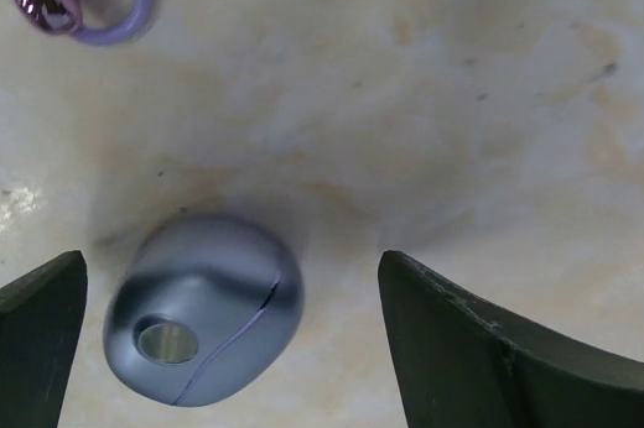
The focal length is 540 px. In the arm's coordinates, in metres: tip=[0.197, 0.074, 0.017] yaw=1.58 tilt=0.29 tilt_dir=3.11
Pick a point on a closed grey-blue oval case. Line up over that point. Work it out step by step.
Closed grey-blue oval case: at (204, 309)
Going straight down, the gripper lands at: (232, 261)
Offset right in the picture ≈ -0.007 m
Offset up in the picture ≈ 0.001 m
Picture right, in the arm's axes = (cos(yaw), sin(yaw)) = (cos(1.58), sin(1.58)) = (-0.009, 1.000)
Picture up, in the arm's axes = (-sin(yaw), cos(yaw)) = (-1.000, -0.009)
Move = offset right × picture right + offset up × picture up = -0.007 × (-0.009, 1.000) + 0.001 × (-1.000, -0.009) = (-0.001, -0.007) m
New position = tip + move = (0.197, 0.074) + (-0.001, -0.007) = (0.196, 0.067) m
Length of the move = √((-0.001)² + (-0.007)²) = 0.007 m
Lined up before moving (within 0.02 m)? 0.007 < 0.02, so yes
